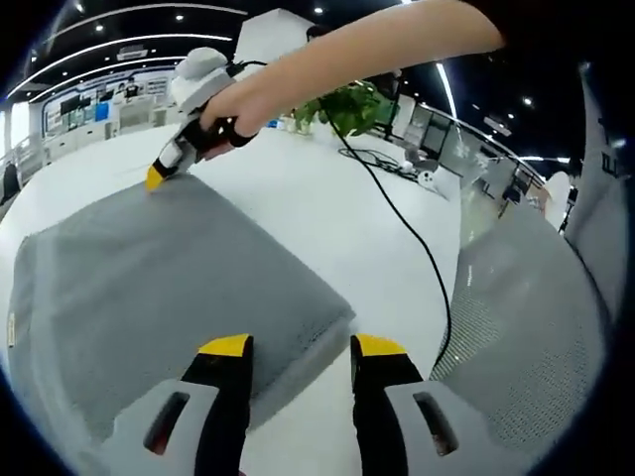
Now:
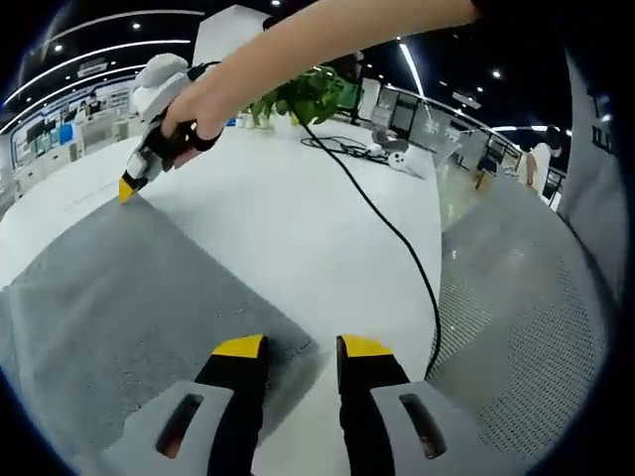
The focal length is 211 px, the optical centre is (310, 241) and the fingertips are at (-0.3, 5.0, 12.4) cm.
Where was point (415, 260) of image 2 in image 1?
[433, 267]
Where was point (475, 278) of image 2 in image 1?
[488, 302]
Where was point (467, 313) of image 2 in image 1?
[477, 330]
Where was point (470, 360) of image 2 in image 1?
[477, 371]
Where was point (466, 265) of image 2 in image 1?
[481, 290]
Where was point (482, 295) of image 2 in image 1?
[493, 316]
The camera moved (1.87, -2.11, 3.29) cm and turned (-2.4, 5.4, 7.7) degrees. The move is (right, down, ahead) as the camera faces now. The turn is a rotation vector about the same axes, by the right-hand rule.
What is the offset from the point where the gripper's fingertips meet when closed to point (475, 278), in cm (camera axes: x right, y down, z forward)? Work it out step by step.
In image 1: (488, 302)
Lens distortion: too large to triangulate
Estimated depth ≈ 19.3 cm
Right of the camera ≈ 19.8 cm
Down from the camera ≈ 4.4 cm
From the fingertips = (right, down, depth) - fingertips = (19.8, 4.4, 19.3) - (-0.3, 5.0, 12.4) = (20.1, -0.6, 6.9) cm
If I closed now, would that point be between the fingertips? no
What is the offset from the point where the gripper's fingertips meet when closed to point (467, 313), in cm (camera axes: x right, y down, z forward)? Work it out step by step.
In image 1: (477, 330)
Lens distortion: too large to triangulate
Estimated depth ≈ 16.9 cm
Right of the camera ≈ 16.8 cm
Down from the camera ≈ 7.7 cm
From the fingertips = (right, down, depth) - fingertips = (16.8, 7.7, 16.9) - (-0.3, 5.0, 12.4) = (17.1, 2.7, 4.5) cm
If I closed now, would that point be between the fingertips? no
